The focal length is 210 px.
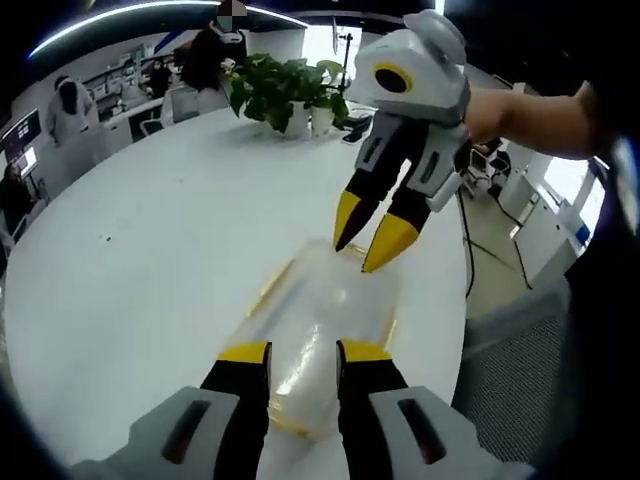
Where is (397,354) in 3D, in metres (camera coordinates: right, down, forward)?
(0.099, 0.132, 0.210)

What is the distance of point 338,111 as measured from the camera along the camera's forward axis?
0.56 metres

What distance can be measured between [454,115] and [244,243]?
293mm

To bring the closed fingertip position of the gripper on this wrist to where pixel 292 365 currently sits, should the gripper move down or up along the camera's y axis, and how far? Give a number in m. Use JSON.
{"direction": "down", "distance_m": 0.077}

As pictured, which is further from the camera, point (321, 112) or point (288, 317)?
point (321, 112)

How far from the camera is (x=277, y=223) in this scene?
33.7 cm

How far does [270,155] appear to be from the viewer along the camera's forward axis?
51.3 centimetres

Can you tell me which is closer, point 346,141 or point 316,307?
point 316,307

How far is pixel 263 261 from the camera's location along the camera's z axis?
28.1 centimetres

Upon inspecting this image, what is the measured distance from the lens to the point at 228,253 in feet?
0.93

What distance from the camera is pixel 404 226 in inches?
5.36

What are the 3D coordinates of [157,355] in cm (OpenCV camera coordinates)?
(-17.6, 12.9, 16.6)

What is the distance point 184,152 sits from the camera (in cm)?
51.3

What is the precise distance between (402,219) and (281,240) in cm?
20.6

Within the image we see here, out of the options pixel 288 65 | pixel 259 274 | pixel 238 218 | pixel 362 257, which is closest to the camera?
pixel 259 274

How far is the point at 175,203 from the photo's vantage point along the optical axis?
34.5cm

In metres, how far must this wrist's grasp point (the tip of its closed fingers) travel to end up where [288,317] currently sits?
0.12

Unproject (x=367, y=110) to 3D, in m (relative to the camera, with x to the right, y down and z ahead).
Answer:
(0.386, -0.928, 1.258)

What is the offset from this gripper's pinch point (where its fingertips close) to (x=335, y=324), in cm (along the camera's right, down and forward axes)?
(2.9, 4.5, 10.7)

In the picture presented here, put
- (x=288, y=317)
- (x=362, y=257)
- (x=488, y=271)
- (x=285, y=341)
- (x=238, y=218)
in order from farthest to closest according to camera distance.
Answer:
(x=488, y=271) → (x=238, y=218) → (x=362, y=257) → (x=288, y=317) → (x=285, y=341)

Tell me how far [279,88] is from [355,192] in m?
0.47

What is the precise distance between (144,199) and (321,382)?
471 mm

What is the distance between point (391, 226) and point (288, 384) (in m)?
0.18

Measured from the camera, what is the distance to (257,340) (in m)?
0.21

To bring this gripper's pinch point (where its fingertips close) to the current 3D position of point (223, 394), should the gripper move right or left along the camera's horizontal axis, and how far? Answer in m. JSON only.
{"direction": "left", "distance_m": 0.028}

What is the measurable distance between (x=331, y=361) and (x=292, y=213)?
0.795 feet

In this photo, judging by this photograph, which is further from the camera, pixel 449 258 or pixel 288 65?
pixel 288 65
